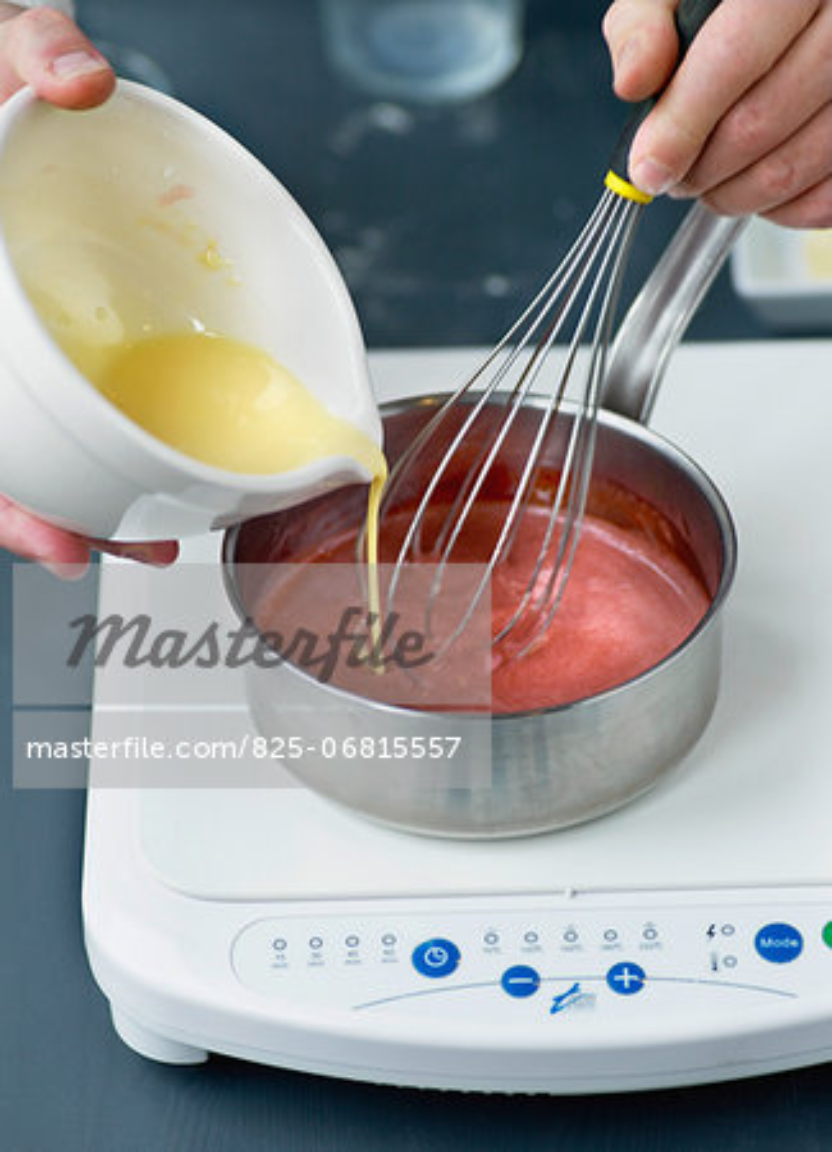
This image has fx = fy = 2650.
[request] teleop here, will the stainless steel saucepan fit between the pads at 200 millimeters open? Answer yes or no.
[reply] yes
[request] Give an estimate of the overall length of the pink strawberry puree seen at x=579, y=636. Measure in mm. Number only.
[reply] 149
